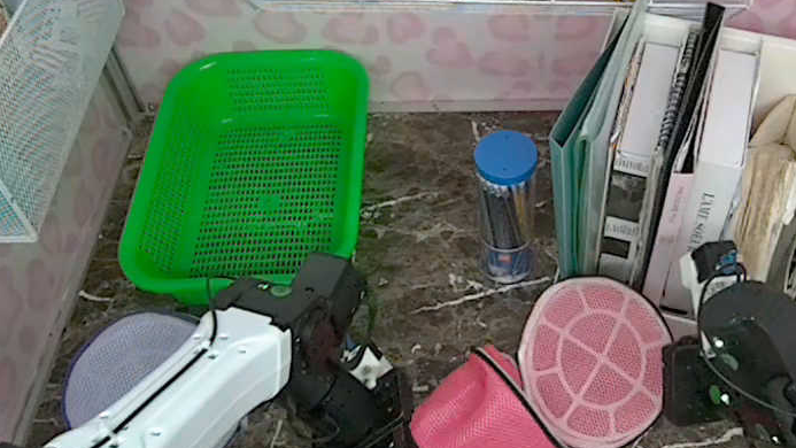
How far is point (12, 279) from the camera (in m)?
0.996
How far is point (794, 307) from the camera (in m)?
0.590
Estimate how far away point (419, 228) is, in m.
1.105
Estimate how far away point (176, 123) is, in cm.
111.7
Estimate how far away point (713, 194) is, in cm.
84.8
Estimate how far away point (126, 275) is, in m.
0.948
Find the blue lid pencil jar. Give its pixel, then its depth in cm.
(507, 161), 90.7 cm
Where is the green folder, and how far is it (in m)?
(581, 136), 0.764 m
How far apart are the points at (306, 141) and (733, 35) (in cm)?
59.0
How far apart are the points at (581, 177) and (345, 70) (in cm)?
49.6
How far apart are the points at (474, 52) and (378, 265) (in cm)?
33.9
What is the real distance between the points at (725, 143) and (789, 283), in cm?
20.7
